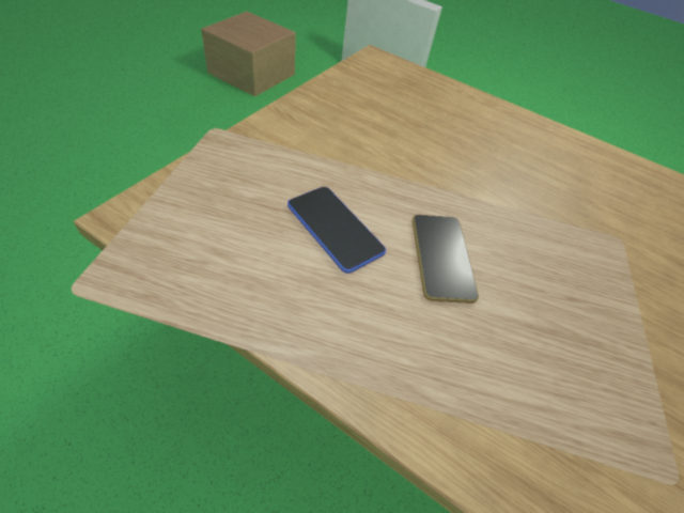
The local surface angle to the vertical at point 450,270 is 90°.
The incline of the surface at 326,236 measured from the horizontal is 1°.
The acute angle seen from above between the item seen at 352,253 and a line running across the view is 54°.
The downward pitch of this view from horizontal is 51°.
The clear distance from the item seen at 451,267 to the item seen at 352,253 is 0.04m.
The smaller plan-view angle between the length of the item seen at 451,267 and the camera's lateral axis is 90°.
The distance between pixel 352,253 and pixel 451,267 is 0.13m.
